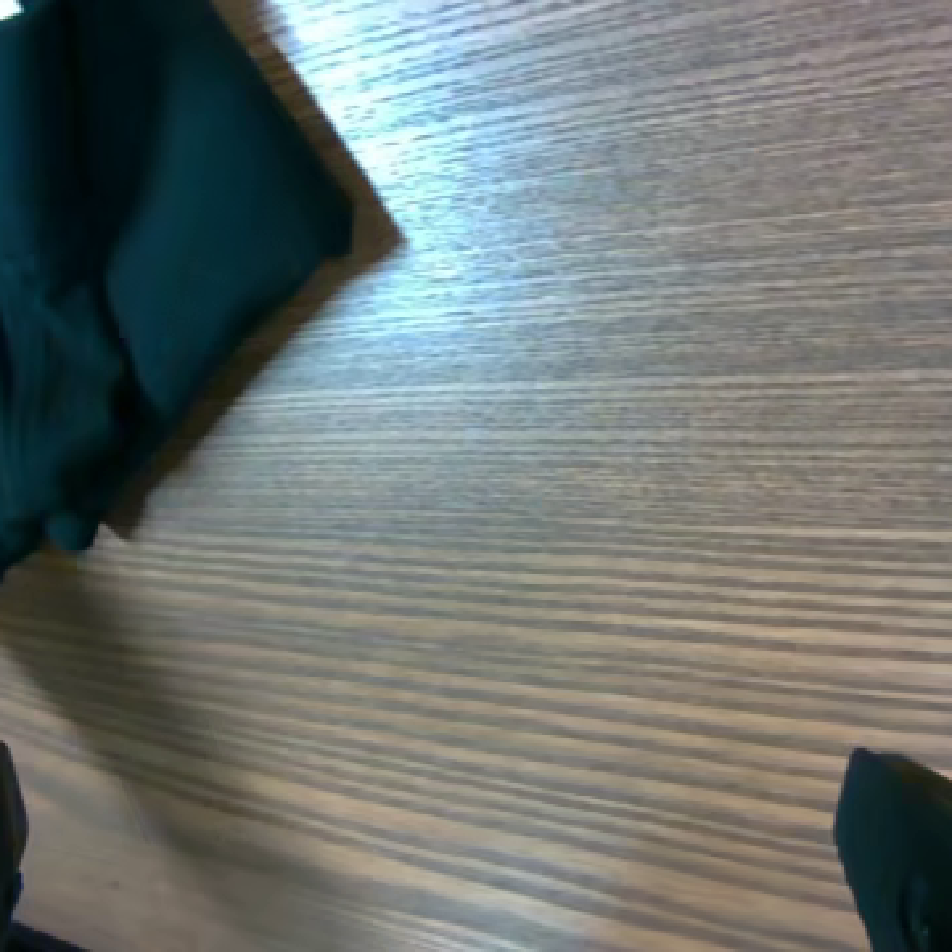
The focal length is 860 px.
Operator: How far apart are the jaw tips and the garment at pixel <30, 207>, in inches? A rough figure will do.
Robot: 9 inches in a straight line.
